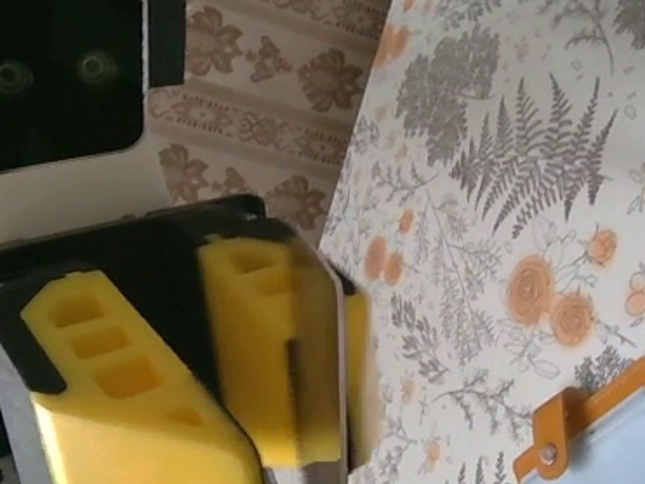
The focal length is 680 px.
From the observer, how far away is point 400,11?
0.65m

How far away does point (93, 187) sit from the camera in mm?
171

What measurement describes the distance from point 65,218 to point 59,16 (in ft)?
0.16

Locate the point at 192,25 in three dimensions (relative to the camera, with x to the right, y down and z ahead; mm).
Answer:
(-131, -218, 699)

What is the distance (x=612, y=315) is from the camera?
1.047 ft

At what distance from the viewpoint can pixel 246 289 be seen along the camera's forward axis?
143 mm

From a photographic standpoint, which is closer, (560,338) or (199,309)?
(199,309)

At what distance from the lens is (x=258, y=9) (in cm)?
71.1

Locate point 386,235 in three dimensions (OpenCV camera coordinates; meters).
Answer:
(0.054, -0.005, 0.573)

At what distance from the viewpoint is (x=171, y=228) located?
0.17 metres

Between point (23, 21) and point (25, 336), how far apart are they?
6.7 centimetres

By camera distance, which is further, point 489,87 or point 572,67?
point 489,87

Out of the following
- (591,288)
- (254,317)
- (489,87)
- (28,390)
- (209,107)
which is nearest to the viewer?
(28,390)

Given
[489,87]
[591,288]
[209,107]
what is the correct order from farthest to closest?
[209,107]
[489,87]
[591,288]

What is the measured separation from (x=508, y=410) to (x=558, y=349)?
51 millimetres

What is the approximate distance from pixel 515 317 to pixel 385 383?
0.16 m

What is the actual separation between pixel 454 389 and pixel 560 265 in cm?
11.6

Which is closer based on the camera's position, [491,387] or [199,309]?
[199,309]

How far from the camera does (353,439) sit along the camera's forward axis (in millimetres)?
122

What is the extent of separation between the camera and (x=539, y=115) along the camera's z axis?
1.341 feet

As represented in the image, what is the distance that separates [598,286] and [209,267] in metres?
0.24

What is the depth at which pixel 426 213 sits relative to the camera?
0.52 meters

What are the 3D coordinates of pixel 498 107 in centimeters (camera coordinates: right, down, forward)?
(11.7, -8.9, 45.3)
